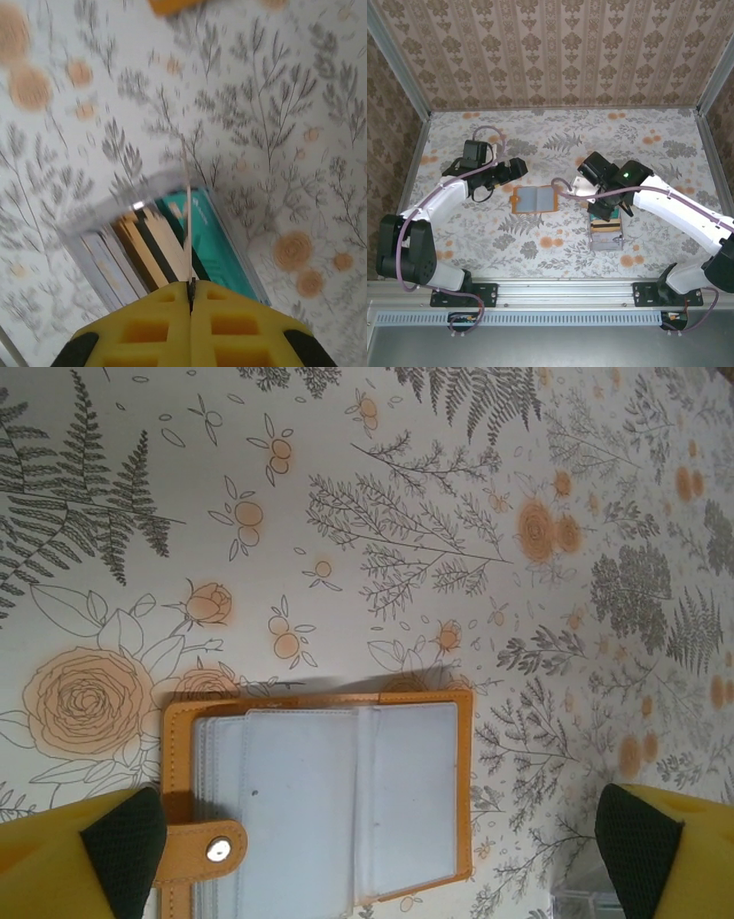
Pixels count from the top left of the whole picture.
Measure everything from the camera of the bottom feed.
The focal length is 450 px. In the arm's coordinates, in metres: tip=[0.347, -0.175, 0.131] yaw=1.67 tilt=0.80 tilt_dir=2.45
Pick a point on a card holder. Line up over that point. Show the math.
Card holder: pixel (333, 794)
Spot straight below the gripper: (224, 750)
Gap right in the picture ≈ 0.049 m
Gap up in the picture ≈ -0.024 m
Picture right, in the arm's axes = (cos(yaw), sin(yaw)) = (cos(1.67), sin(1.67)) = (-0.099, 0.995)
Picture up, in the arm's axes = (-sin(yaw), cos(yaw)) = (-0.995, -0.099)
Move = gap right × picture right + gap up × picture up = 0.049 × (-0.099, 0.995) + (-0.024) × (-0.995, -0.099) = (0.019, 0.051) m
New position = tip + move = (0.347, -0.175) + (0.019, 0.051) = (0.366, -0.124) m
Distance to move = √(0.019² + 0.051²) = 0.054 m
Lined up already (within 0.02 m)? 0.054 ≥ 0.02, so no
